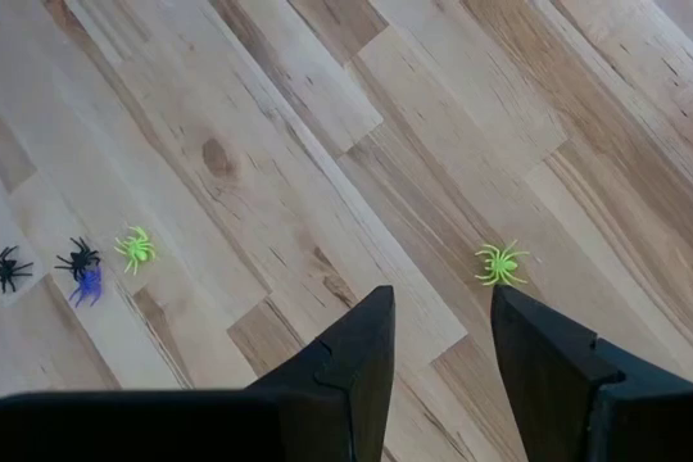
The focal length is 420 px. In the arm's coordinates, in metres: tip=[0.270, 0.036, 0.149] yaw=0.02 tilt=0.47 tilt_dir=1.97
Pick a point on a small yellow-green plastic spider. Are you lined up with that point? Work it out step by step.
Small yellow-green plastic spider: at (501, 262)
Spot straight below the gripper: (470, 279)
Offset right in the image ≈ 0.019 m
Offset up in the image ≈ 0.011 m
Image right, in the arm's axes = (cos(yaw), sin(yaw)) = (cos(0.02), sin(0.02)) = (1.000, 0.020)
Image up, in the arm's axes = (-sin(yaw), cos(yaw)) = (-0.020, 1.000)
Move = offset right × image right + offset up × image up = 0.019 × (1.000, 0.020) + 0.011 × (-0.020, 1.000) = (0.019, 0.011) m
New position = tip + move = (0.270, 0.036) + (0.019, 0.011) = (0.289, 0.047) m
Length of the move = √(0.019² + 0.011²) = 0.022 m
Lined up (within 0.02 m)? 0.022 ≥ 0.02, so no
